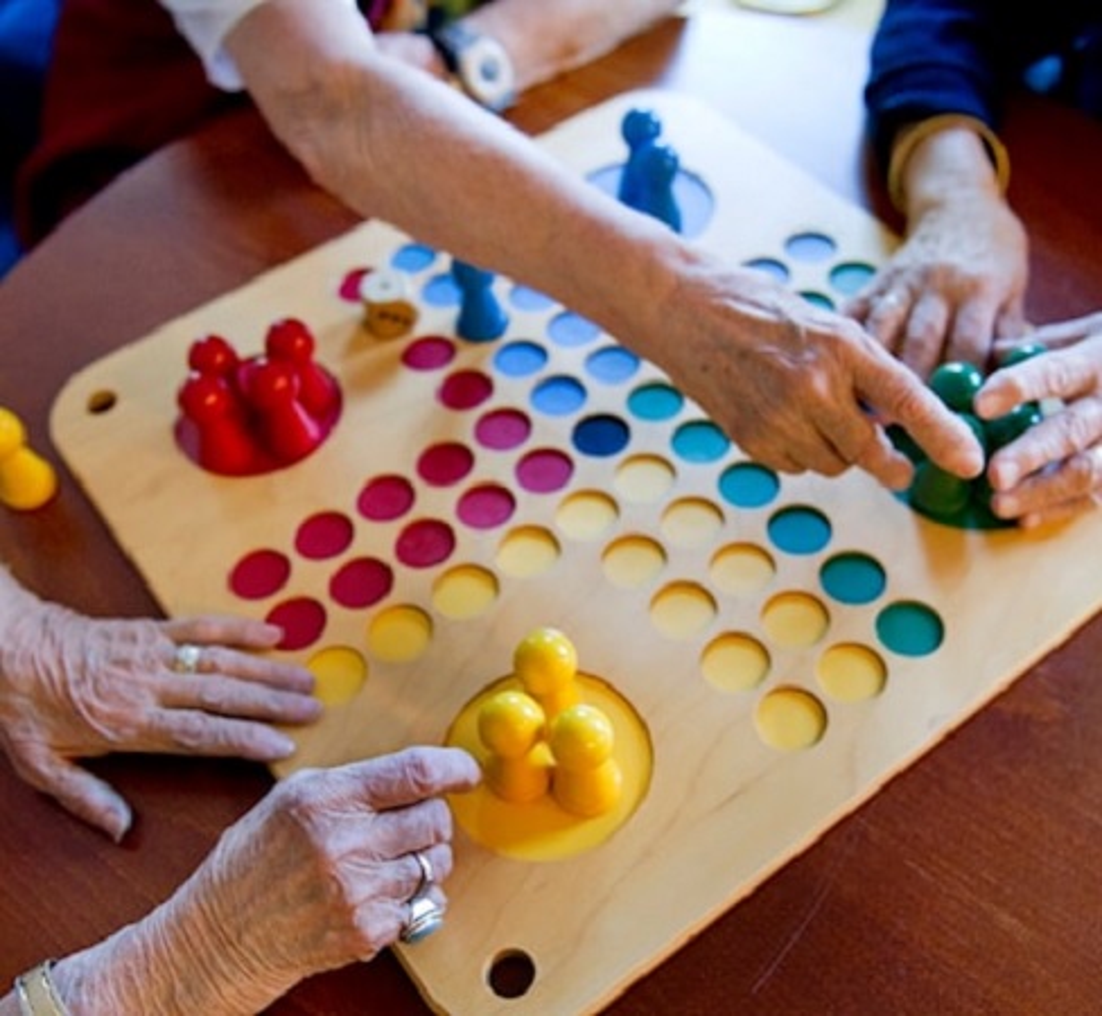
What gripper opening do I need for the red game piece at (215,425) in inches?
1.1 in

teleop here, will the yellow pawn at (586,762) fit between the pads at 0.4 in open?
no

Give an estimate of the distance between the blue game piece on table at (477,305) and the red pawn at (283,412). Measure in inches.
4.4 in

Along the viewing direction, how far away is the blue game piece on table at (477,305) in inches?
37.3 in

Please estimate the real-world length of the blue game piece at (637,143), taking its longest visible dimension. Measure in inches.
1.9 in

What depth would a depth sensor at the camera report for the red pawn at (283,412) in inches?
35.5 in

